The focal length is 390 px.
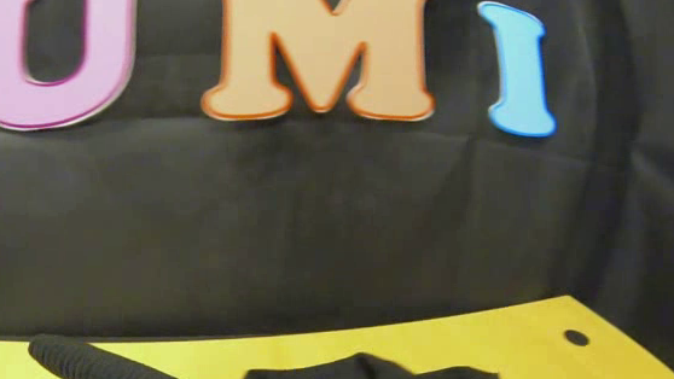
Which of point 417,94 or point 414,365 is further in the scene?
point 417,94

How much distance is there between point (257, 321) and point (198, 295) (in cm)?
10.2

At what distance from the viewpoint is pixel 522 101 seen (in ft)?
2.074

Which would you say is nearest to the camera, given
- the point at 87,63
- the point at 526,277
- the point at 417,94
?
the point at 87,63

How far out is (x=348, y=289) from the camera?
571 mm

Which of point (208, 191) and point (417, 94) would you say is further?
point (417, 94)

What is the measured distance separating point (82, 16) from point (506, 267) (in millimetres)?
843

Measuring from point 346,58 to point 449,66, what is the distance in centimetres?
18.4

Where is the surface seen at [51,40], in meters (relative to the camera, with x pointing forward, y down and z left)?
(0.379, -0.260, 0.356)

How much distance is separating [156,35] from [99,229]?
0.309 metres

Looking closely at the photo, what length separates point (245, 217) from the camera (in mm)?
501

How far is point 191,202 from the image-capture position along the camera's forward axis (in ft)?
1.546

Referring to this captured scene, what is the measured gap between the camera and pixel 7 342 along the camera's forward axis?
1.145ft

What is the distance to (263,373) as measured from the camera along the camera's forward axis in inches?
14.56

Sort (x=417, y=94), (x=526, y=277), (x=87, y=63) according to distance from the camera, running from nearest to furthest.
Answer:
(x=87, y=63) → (x=417, y=94) → (x=526, y=277)

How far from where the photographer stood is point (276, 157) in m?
0.508

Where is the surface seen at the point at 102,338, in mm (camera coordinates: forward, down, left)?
(432, 237, 333)

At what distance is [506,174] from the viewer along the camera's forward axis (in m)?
0.650

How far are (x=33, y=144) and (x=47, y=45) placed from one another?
0.535 feet

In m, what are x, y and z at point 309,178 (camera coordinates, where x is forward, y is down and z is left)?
(0.528, -0.018, 0.037)

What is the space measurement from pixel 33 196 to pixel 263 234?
32.9 centimetres

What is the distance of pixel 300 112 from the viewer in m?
0.512

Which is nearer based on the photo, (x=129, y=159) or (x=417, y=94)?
(x=129, y=159)
